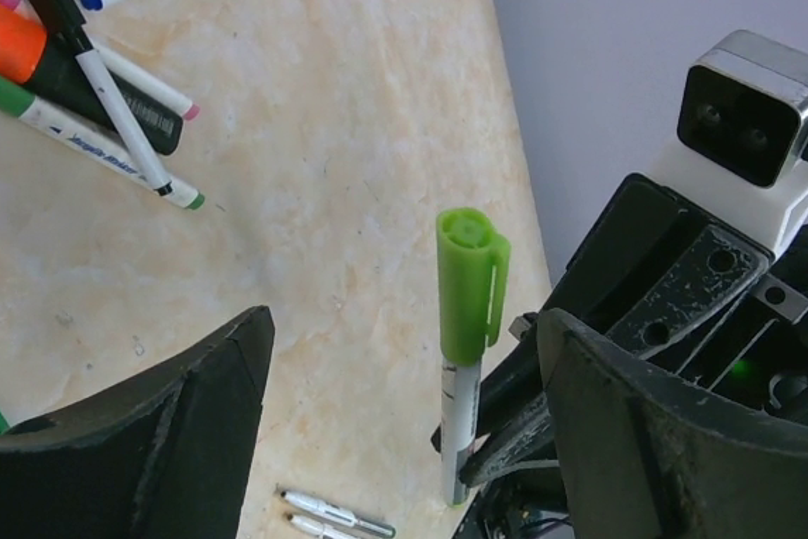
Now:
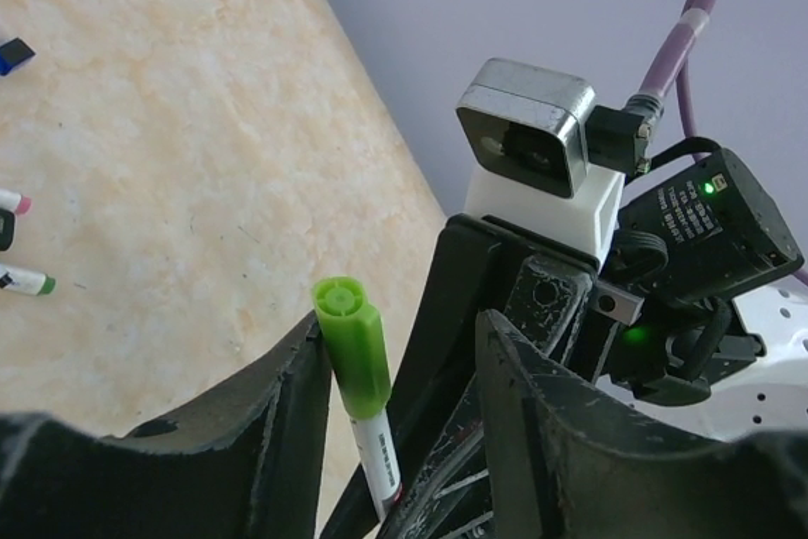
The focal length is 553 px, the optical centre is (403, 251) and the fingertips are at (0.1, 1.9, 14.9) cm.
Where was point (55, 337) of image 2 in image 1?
[190, 255]
